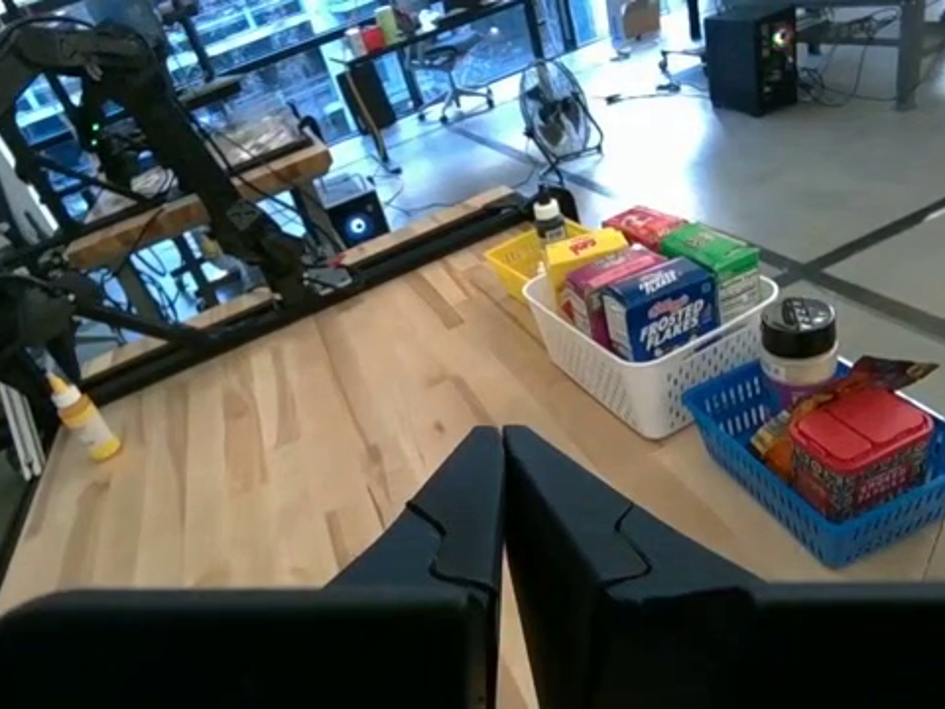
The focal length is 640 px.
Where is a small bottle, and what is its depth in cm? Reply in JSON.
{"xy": [75, 410], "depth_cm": 71.5}
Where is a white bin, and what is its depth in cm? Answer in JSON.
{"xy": [636, 386], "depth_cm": 48.5}
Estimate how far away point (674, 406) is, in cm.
49.8
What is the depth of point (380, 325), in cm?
82.8
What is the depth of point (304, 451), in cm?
65.0
